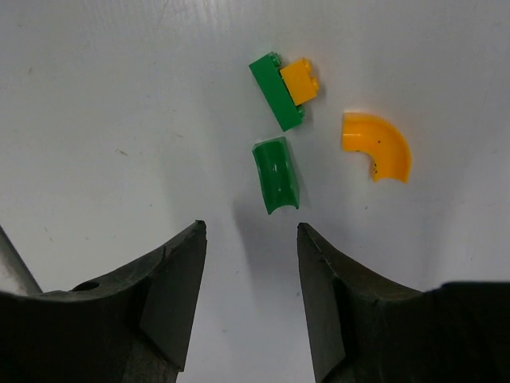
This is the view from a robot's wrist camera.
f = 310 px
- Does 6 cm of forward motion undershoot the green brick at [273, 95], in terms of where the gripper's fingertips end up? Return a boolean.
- false
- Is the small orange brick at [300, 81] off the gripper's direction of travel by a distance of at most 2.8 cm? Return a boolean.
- false
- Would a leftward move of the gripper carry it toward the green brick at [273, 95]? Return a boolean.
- false
